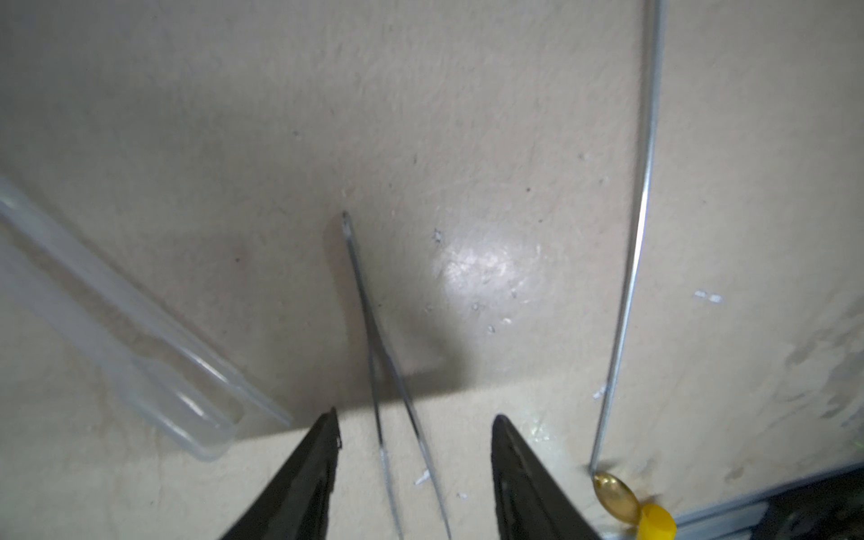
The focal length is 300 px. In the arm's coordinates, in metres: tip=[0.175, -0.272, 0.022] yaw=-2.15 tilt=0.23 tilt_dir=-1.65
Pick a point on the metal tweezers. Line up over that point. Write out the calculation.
Metal tweezers: pixel (376, 347)
Where the gripper would land: (404, 403)
Gap right in the picture ≈ -0.009 m
Gap up in the picture ≈ 0.024 m
Picture right, in the arm's axes = (cos(yaw), sin(yaw)) = (cos(-2.15), sin(-2.15)) = (-0.547, -0.837)
Picture up, in the arm's axes = (-sin(yaw), cos(yaw)) = (0.837, -0.547)
Move = gap right · picture right + gap up · picture up = -0.009 · (-0.547, -0.837) + 0.024 · (0.837, -0.547) = (0.025, -0.006) m
New position = tip + move = (0.175, -0.272) + (0.025, -0.006) = (0.200, -0.278) m
Distance to move = √(0.025² + (-0.006)²) = 0.026 m
Lined up before the move (within 0.02 m)? 0.026 ≥ 0.02, so no
